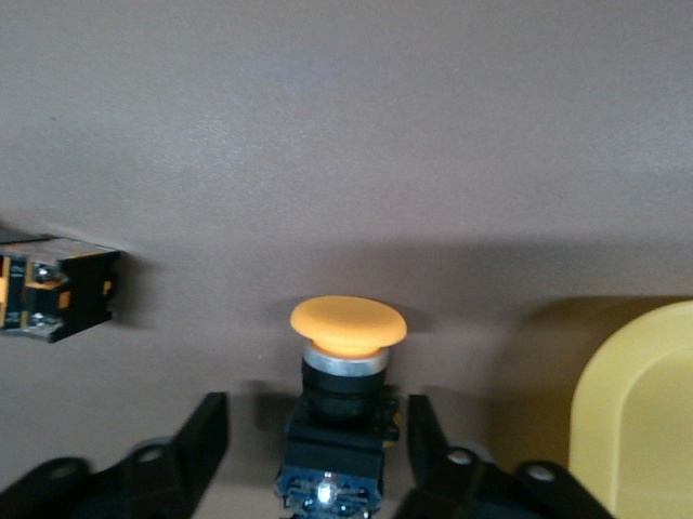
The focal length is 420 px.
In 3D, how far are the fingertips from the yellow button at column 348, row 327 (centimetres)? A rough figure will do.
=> Approximately 5 cm.
